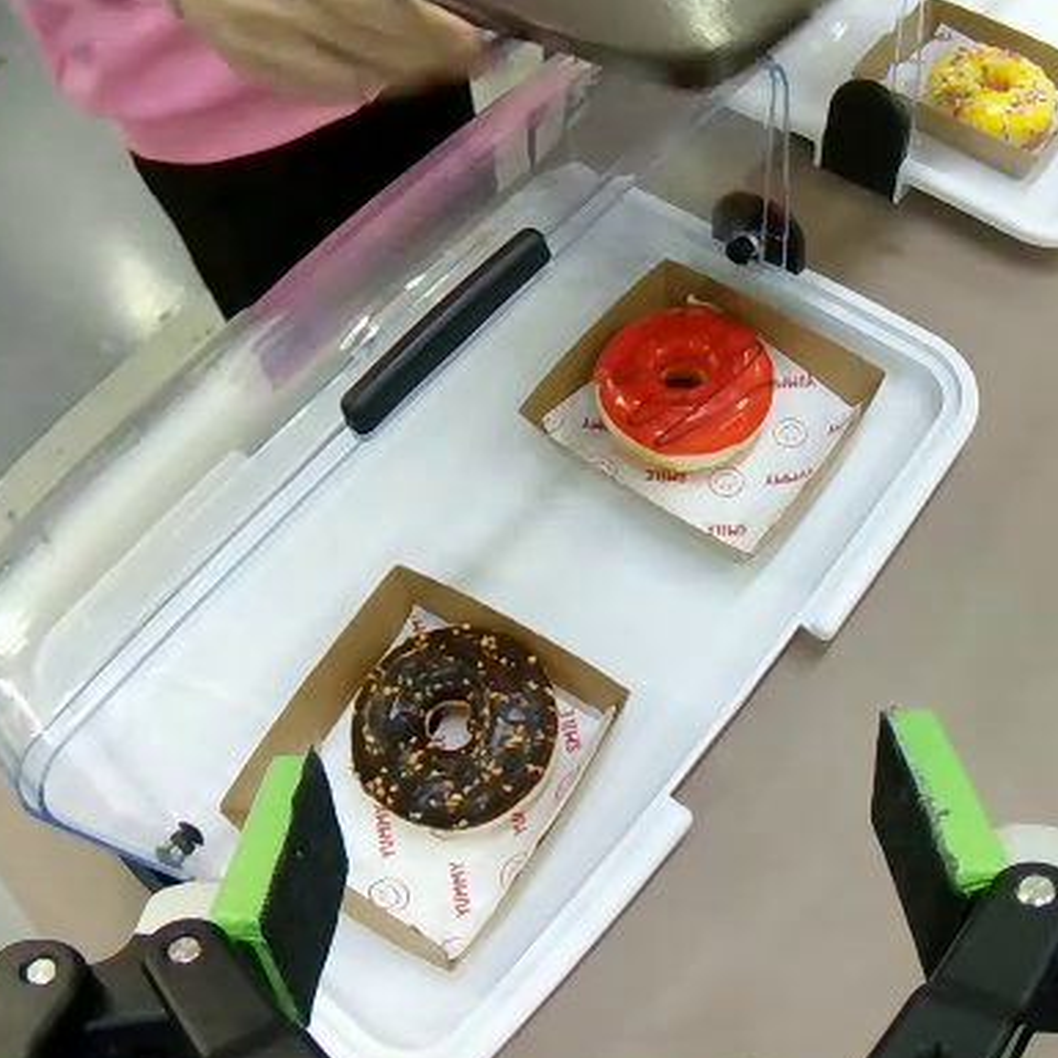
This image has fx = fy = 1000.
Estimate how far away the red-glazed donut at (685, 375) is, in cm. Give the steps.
True span ≈ 8.9 cm
Edges: (597, 388), (773, 388)
Span in the image = 773 − 597 = 176 px
Distance from the camera = focal length × true span / span in the image = 1000 × 8.9 / 176 = 50.6 cm
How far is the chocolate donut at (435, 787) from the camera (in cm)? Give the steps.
True span ≈ 8.9 cm
Edges: (454, 627), (454, 828)
Span in the image = 828 − 627 = 201 px
Distance from the camera = focal length × true span / span in the image = 1000 × 8.9 / 201 = 44.3 cm
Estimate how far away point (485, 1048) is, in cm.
35.4
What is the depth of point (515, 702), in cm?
41.3
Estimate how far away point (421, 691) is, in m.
0.426
